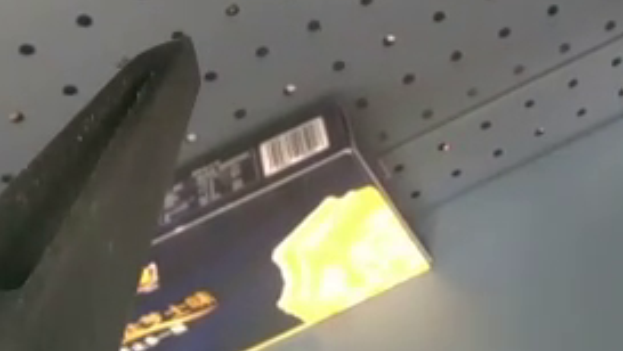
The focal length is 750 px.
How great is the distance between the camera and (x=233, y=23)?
12.64 inches

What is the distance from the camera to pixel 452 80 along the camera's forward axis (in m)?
0.356

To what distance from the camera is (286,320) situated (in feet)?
1.310

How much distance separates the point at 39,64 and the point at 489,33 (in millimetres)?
195

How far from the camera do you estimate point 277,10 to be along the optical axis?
32.0 centimetres

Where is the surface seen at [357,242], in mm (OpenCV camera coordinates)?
(23, 33, 372)

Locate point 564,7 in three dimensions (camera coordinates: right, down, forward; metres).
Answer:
(0.118, -0.079, 0.334)

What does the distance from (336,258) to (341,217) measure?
27 millimetres

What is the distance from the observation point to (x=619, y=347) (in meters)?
0.330

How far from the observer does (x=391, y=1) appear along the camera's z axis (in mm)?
323

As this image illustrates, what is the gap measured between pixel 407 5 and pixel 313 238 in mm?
120

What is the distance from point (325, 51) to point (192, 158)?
8.5cm

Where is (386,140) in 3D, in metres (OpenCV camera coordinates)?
(0.038, -0.018, 0.373)

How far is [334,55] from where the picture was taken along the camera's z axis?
1.109 ft

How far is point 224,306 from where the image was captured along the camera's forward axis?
38.4 centimetres

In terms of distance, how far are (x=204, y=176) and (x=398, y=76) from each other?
103mm

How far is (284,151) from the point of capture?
34.8 cm

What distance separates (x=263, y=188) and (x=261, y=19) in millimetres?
75
